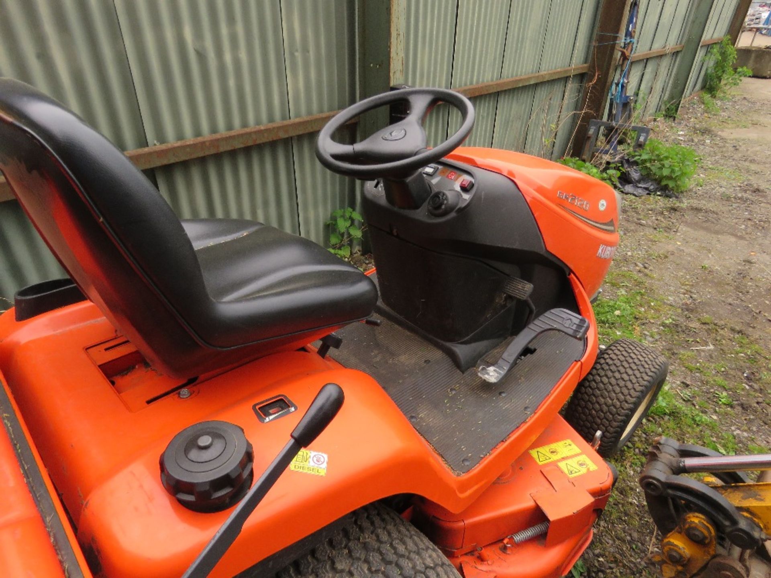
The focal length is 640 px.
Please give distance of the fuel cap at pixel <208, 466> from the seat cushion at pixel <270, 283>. ~15.7 inches
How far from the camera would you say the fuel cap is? About 33.5 inches.
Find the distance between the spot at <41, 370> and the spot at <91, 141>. I get 17.0 inches.
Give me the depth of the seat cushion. Its depth is about 45.8 inches.
